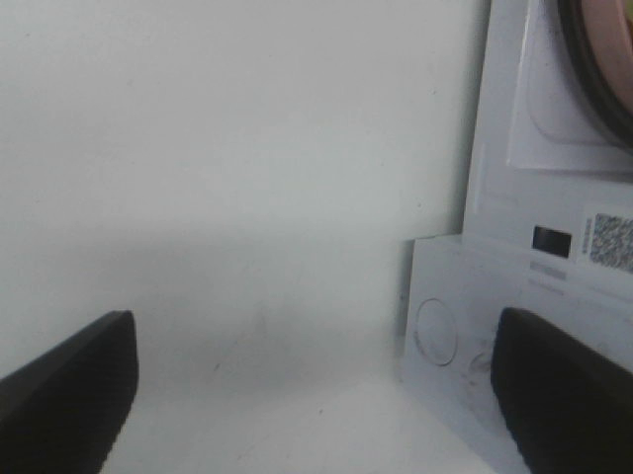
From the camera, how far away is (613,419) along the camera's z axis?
0.078m

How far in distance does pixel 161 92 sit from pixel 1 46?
6.7 centimetres

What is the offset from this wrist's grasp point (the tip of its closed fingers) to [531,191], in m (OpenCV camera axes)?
(0.098, -0.044, 0.107)

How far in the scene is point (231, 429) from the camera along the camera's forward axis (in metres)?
0.284

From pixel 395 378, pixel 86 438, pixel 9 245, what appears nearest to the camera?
pixel 86 438

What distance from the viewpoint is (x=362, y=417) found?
0.318 meters

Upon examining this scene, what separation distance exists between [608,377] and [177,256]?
20.9 cm

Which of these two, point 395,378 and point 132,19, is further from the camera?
point 395,378

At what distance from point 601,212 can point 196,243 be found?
0.186 meters

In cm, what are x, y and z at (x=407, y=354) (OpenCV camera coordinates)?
(5.9, 8.6, 31.6)

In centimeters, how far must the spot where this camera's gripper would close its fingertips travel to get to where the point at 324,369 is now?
19.1

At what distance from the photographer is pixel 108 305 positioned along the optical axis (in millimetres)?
246

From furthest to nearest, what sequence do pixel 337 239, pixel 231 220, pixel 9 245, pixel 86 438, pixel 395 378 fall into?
pixel 395 378 > pixel 337 239 > pixel 231 220 > pixel 9 245 > pixel 86 438

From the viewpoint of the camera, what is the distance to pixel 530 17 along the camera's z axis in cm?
25.9

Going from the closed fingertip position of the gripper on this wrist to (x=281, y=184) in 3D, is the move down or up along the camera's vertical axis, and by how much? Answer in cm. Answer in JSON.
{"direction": "up", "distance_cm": 5.0}

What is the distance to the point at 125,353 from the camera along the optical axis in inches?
4.38

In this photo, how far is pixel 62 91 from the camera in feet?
0.737

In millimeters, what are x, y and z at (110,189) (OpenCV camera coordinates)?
(-98, -14, 238)

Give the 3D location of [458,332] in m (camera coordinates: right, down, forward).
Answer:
(0.077, 0.062, 0.270)

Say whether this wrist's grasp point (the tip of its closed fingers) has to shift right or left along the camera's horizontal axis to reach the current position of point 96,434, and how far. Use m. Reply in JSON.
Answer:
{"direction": "left", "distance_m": 0.044}

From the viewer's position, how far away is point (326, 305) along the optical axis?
0.295m

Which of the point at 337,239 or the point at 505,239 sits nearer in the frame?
the point at 505,239

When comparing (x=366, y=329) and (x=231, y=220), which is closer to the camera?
(x=231, y=220)

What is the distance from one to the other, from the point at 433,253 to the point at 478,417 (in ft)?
0.296

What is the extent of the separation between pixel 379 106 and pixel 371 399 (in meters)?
0.184

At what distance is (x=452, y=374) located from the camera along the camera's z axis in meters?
0.275

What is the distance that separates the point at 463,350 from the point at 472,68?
0.168 meters
